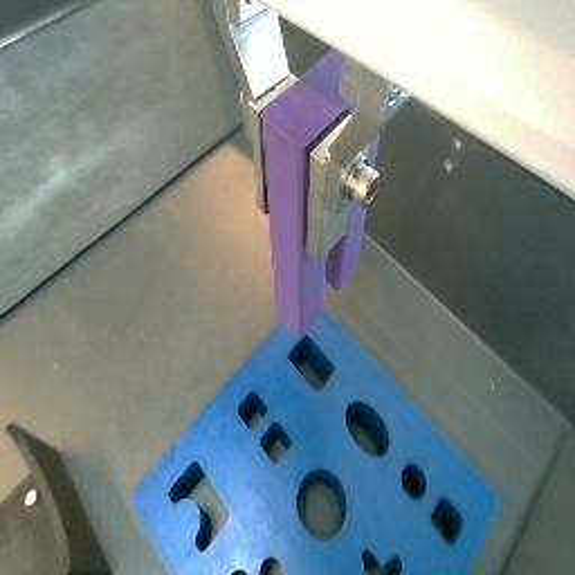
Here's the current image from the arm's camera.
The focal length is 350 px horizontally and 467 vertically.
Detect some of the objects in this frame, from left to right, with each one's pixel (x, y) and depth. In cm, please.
black metal bracket: [46, 528], 34.1 cm
blue board with holes: [311, 459], 31.8 cm

